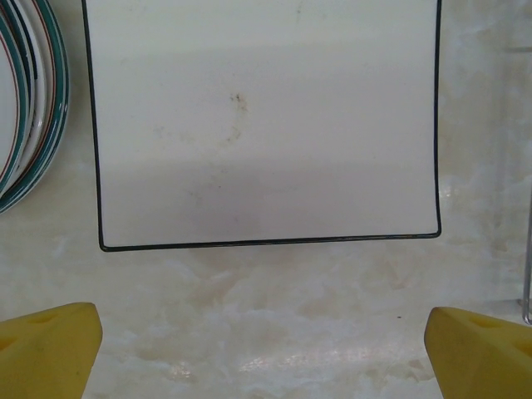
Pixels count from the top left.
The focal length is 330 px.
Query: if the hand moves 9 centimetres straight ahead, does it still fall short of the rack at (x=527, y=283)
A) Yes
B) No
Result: A
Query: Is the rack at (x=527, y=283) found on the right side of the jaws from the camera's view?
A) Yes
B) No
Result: A
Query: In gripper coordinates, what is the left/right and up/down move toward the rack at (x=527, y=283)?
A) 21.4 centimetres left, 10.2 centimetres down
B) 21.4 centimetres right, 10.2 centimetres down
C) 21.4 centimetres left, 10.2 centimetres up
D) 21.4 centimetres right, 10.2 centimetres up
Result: B
